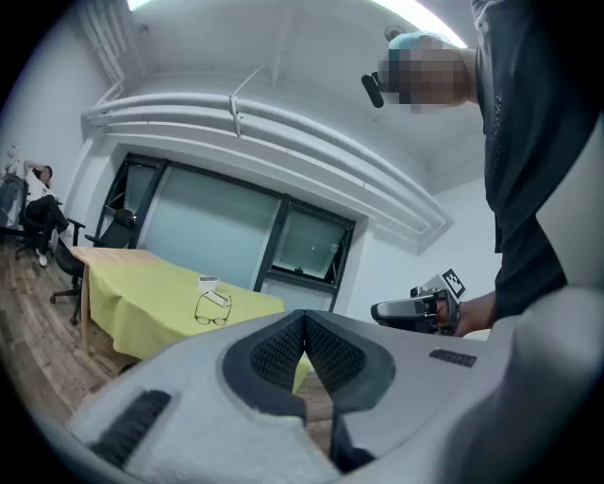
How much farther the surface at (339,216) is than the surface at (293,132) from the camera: 0.72 m.
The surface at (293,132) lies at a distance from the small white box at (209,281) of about 1.30 m.
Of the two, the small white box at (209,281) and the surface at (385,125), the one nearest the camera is the small white box at (209,281).
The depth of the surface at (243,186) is 1.55 m.
